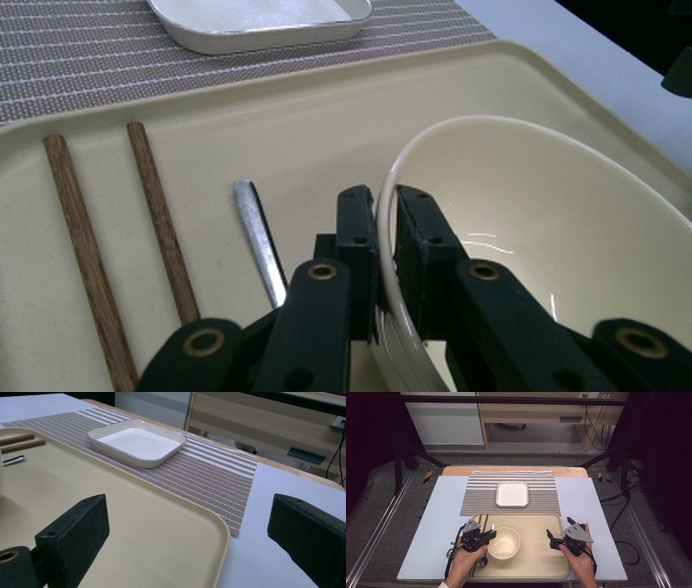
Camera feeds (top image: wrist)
(1) Between the surface at (x=483, y=76) and the metal spoon seen at (x=261, y=241), what's closest to the camera?
Solution: The metal spoon seen at (x=261, y=241)
(2) I want to know how far the surface at (x=225, y=310) is from the camera.
Solution: Around 12.8 cm
(3) How distant is the surface at (x=483, y=76) from the metal spoon seen at (x=261, y=241)?
Solution: Around 22.9 cm
(4) Is the camera more than 6.8 cm away from the surface at (x=464, y=231)? Reply YES or NO.
Solution: YES
(5) Next: the surface at (x=131, y=330) or the surface at (x=265, y=250), which is closer to the camera?
Solution: The surface at (x=131, y=330)
(6) What's the z-distance of the surface at (x=547, y=242) from the camera?
Solution: Around 14.5 cm
(7) What is the direct line distance between the surface at (x=131, y=330) and the surface at (x=225, y=310)?
Solution: Around 3.0 cm
